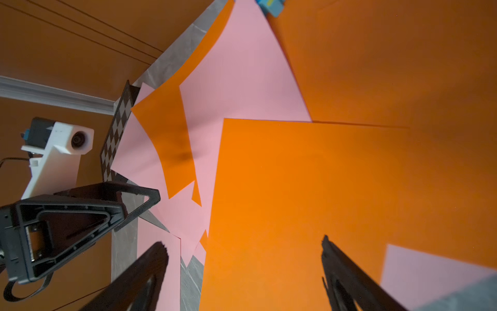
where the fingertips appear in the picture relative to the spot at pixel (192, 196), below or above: below
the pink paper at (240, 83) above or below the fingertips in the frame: above
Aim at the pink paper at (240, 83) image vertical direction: up
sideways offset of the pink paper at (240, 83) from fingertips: left by 0.6 centimeters
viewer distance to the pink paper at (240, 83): 25.6 centimeters
